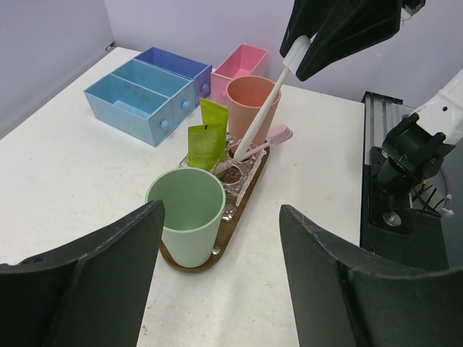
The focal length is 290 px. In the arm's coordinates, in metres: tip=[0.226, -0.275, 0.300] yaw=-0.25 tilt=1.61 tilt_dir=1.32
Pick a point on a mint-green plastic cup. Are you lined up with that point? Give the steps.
Mint-green plastic cup: pixel (192, 193)
Going straight down, the gripper lands at: (214, 336)
Gap right in the image: about -0.037 m
Gap up in the image: about 0.140 m
Image right, in the arm's axes = (cos(yaw), sin(yaw)) = (cos(-0.25), sin(-0.25)) = (0.969, -0.247)
Image up, in the arm's axes = (-sin(yaw), cos(yaw)) = (0.247, 0.969)
Move = gap right * image right + gap up * image up = -0.037 * (0.969, -0.247) + 0.140 * (0.247, 0.969) = (-0.001, 0.145) m
New position = tip + move = (0.226, -0.275) + (-0.001, 0.145) = (0.225, -0.130) m
Distance to move = sqrt((-0.001)^2 + 0.145^2) = 0.145 m
Lined up (within 0.02 m)? 0.145 >= 0.02, so no
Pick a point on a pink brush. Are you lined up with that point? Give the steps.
Pink brush: pixel (280, 134)
Going straight down, the gripper lands at: (214, 336)
Gap right in the image: about 0.077 m
Gap up in the image: about 0.214 m
Image right, in the arm's axes = (cos(yaw), sin(yaw)) = (cos(-0.25), sin(-0.25)) = (0.969, -0.247)
Image up, in the arm's axes = (-sin(yaw), cos(yaw)) = (0.247, 0.969)
Move = gap right * image right + gap up * image up = 0.077 * (0.969, -0.247) + 0.214 * (0.247, 0.969) = (0.127, 0.188) m
New position = tip + move = (0.226, -0.275) + (0.127, 0.188) = (0.353, -0.087) m
Distance to move = sqrt(0.127^2 + 0.188^2) = 0.227 m
Lined up (within 0.02 m)? 0.227 >= 0.02, so no
